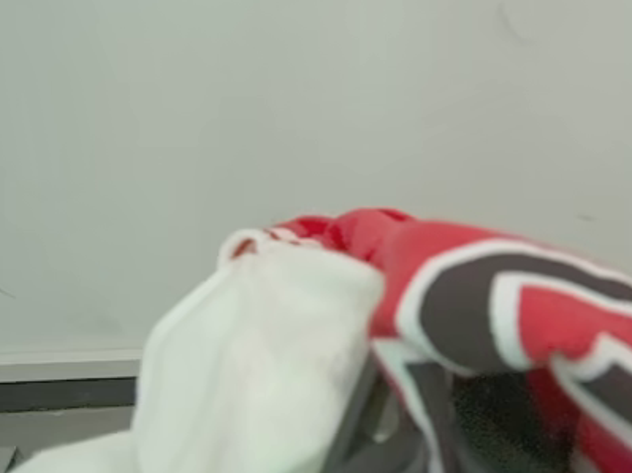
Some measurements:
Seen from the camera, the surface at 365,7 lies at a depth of 0.57 metres.
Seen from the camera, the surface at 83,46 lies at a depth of 0.61 metres.
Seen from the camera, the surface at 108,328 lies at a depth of 0.76 metres.
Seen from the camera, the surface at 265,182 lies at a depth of 0.66 metres.
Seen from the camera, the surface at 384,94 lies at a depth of 0.61 metres.
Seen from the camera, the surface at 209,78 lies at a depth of 0.61 metres.
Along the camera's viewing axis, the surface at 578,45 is 0.57 metres out.
